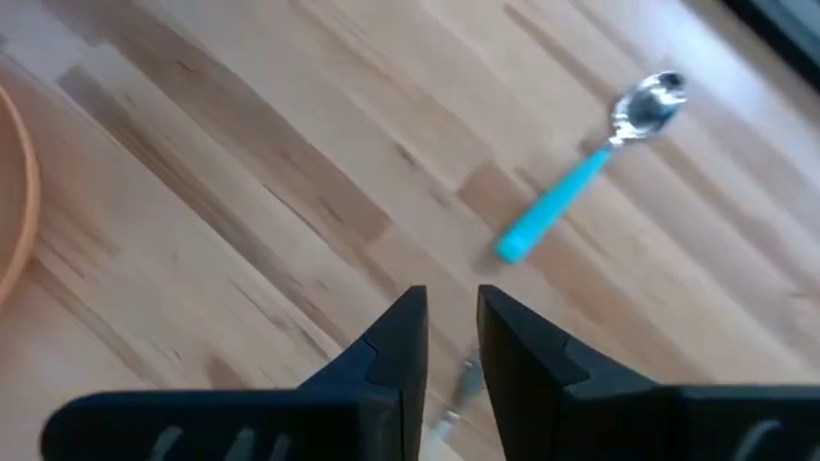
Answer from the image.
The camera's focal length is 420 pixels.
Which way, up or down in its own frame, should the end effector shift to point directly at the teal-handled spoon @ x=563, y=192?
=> down
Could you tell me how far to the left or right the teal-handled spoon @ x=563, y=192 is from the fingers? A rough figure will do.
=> right: 98 mm
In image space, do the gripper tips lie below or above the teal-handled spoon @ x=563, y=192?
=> below
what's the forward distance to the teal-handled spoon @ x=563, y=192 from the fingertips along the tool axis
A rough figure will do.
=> 203 mm
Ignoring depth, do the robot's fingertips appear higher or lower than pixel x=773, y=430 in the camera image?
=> higher
